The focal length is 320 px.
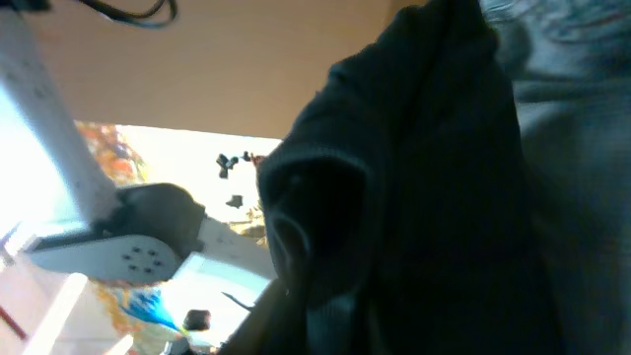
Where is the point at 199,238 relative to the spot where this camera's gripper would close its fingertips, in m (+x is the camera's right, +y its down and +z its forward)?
(-0.116, 0.028, 0.233)

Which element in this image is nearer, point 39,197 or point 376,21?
point 39,197

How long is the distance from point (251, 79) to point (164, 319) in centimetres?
442.8

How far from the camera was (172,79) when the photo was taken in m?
0.760

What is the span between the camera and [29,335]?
10.261 feet

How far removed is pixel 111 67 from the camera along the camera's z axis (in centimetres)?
72.7

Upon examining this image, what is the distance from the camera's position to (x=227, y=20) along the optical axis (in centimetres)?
69.8

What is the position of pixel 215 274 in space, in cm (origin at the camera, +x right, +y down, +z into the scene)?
(-10.3, 10.4, 33.7)

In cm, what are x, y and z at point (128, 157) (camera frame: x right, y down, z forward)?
(-150.4, -15.7, 260.0)

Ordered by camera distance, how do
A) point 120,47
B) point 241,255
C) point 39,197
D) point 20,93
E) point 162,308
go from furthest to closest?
1. point 162,308
2. point 120,47
3. point 241,255
4. point 39,197
5. point 20,93

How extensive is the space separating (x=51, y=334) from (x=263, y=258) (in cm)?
420.7

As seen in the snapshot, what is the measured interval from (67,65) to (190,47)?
11.00 inches

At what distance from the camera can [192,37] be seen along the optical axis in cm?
71.3

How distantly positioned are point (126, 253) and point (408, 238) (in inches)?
10.19

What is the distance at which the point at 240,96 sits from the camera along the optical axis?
2.653 feet

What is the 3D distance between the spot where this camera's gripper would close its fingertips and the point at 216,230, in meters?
0.272

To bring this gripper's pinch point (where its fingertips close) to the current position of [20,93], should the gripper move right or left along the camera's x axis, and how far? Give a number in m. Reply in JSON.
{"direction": "left", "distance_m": 0.213}

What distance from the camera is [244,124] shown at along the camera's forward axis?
86.0 centimetres

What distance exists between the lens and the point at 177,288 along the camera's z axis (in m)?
0.337

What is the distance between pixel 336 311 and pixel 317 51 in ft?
2.502

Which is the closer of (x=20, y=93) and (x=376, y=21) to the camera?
(x=20, y=93)

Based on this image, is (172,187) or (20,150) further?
(172,187)

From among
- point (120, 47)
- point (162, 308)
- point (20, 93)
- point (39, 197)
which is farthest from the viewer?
point (162, 308)

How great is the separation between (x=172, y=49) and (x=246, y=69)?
17.1 cm

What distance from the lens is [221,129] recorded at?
0.859 m

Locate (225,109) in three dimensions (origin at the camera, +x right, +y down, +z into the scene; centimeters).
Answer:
(-22.5, -17.2, 82.5)

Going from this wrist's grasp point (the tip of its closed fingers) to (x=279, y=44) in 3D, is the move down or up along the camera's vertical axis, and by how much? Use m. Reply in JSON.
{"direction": "up", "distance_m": 0.342}
